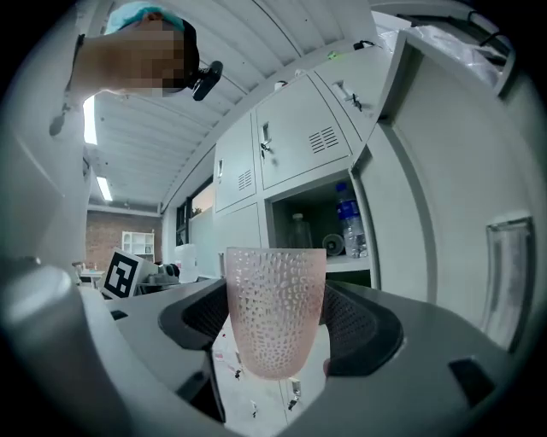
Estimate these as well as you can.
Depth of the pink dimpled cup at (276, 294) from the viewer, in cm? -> about 6.6 cm
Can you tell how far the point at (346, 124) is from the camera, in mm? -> about 254 mm
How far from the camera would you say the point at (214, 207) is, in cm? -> about 56.0 cm
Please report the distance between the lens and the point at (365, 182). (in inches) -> about 8.4 in
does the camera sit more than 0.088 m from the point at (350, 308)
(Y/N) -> N
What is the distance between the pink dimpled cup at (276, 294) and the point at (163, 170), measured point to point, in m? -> about 3.130 m
